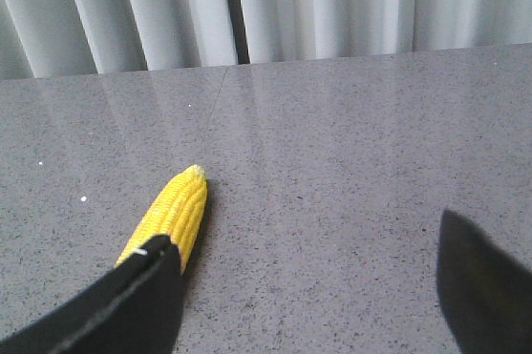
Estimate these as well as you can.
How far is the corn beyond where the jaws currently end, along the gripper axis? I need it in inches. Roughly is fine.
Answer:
10
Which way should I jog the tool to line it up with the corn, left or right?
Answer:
left
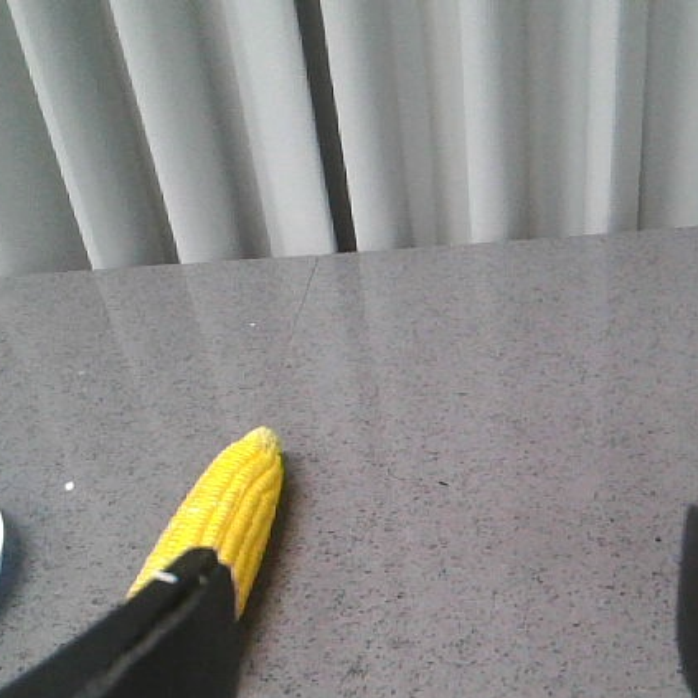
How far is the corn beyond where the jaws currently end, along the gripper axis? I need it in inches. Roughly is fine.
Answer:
10
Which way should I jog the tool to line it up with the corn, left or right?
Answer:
left
